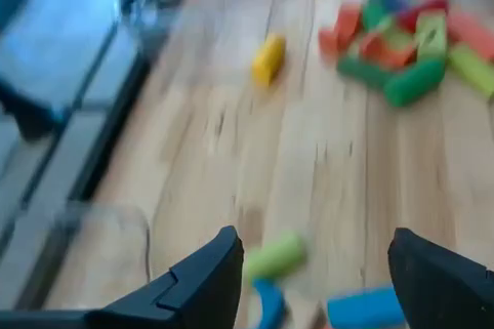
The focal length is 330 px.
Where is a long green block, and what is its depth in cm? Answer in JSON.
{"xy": [487, 77], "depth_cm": 34.0}
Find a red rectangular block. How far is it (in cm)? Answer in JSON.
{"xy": [468, 32], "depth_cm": 37.5}
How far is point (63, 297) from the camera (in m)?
0.346
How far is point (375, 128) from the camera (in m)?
0.360
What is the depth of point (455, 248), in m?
0.281
